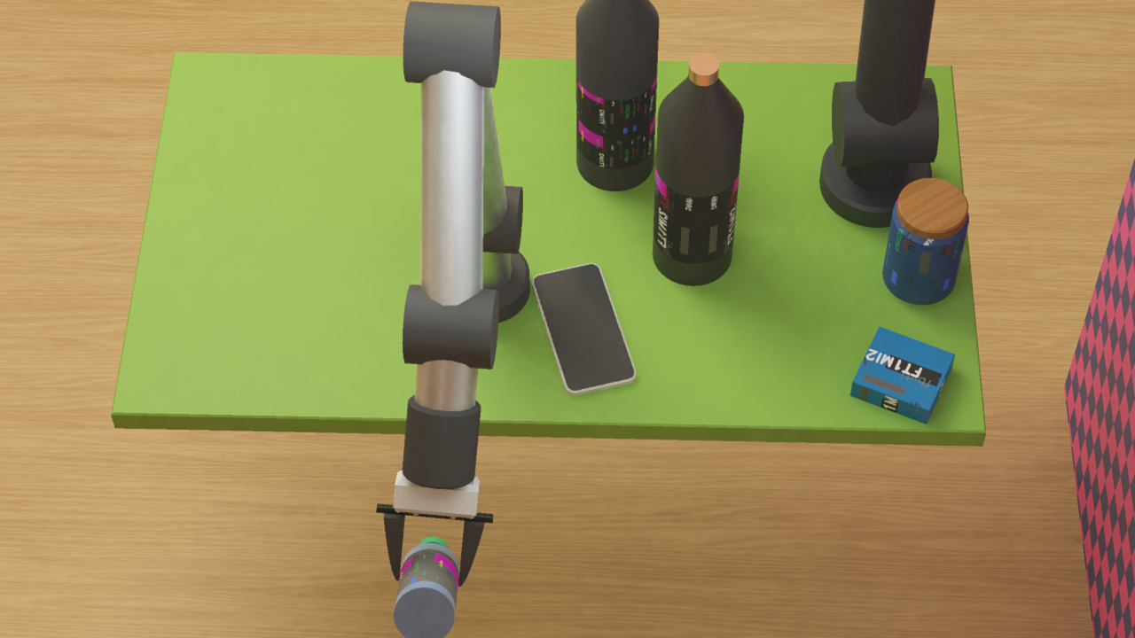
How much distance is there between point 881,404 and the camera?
2.367 meters

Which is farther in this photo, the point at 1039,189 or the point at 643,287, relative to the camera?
the point at 1039,189

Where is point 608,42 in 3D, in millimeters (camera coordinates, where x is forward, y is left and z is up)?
(2351, -43, 288)

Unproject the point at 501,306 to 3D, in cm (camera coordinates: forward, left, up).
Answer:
(241.3, 7.0, 1.4)

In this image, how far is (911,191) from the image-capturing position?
7.788 feet

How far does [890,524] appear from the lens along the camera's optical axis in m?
3.080

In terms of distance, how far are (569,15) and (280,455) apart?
0.923 m

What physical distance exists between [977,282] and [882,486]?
1.268 feet

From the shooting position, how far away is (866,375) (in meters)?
2.364

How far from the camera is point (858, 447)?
3.153 m

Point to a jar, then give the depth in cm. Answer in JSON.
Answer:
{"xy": [926, 241], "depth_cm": 235.7}

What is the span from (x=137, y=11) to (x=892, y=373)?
1.734 m

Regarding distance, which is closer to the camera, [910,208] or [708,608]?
[910,208]

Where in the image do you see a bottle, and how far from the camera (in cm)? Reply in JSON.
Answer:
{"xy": [697, 176], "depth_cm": 231.3}

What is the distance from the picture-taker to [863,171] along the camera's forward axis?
247.8 centimetres

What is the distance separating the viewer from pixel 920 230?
234.7cm

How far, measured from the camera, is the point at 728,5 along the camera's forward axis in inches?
143.38

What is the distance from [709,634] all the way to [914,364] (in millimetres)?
737

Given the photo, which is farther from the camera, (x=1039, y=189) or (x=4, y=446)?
(x=1039, y=189)
